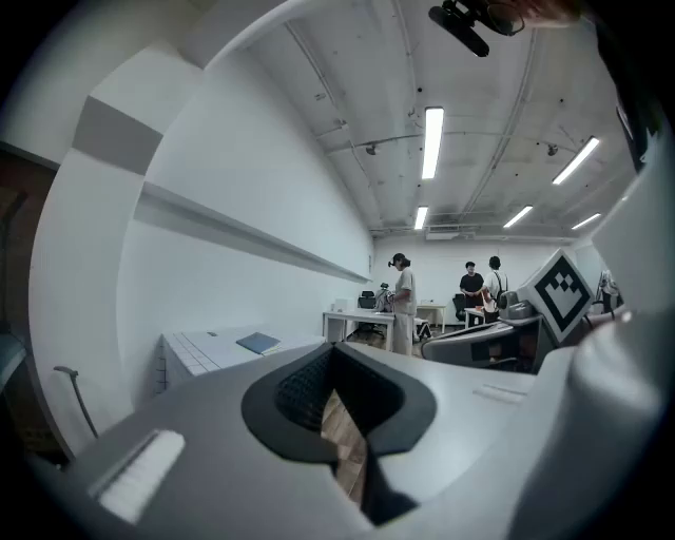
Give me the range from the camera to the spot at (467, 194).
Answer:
9.5 ft
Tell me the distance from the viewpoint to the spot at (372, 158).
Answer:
7.8 ft
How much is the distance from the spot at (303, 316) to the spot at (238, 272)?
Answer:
3.2 ft
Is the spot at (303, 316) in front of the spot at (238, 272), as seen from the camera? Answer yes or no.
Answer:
no
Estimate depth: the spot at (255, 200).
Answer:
3.3 ft
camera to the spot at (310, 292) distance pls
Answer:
6.5 ft
